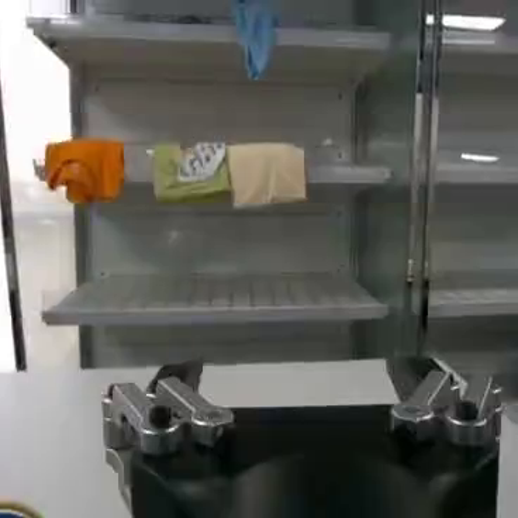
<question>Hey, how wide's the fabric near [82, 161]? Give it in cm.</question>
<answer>19.0 centimeters</answer>
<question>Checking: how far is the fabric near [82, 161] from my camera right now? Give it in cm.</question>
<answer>113.0 centimeters</answer>
